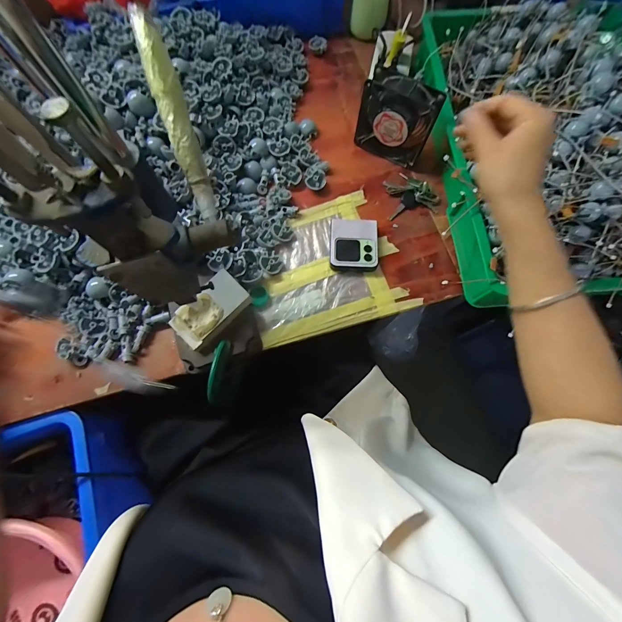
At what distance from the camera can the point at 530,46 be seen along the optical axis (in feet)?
1.616

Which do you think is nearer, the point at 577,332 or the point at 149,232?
the point at 149,232

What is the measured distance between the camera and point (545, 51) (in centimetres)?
45.9

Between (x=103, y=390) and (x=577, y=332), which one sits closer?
(x=577, y=332)

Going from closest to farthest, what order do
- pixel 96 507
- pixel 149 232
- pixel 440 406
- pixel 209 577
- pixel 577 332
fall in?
pixel 209 577 < pixel 149 232 < pixel 577 332 < pixel 96 507 < pixel 440 406

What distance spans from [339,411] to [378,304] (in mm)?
182

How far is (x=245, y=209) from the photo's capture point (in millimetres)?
518

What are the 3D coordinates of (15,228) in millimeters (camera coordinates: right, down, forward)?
(-462, -129, 465)

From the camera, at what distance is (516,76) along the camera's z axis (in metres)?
0.469

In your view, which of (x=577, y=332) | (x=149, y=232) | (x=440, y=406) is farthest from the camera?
(x=440, y=406)

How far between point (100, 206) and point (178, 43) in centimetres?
58.4

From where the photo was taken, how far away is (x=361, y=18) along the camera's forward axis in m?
0.637

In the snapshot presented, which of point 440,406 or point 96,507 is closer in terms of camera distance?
point 96,507

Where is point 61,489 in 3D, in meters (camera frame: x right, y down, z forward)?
(-0.486, 0.348, 0.579)

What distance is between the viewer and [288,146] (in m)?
0.546

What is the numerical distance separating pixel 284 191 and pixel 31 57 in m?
0.358

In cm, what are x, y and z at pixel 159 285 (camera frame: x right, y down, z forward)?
(-14.9, -2.5, 29.3)

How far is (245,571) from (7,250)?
23.30 inches

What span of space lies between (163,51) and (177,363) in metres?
0.377

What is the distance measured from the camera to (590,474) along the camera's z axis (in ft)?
0.653

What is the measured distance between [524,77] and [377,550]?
642 mm

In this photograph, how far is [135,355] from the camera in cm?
46.1

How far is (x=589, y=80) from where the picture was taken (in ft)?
1.347
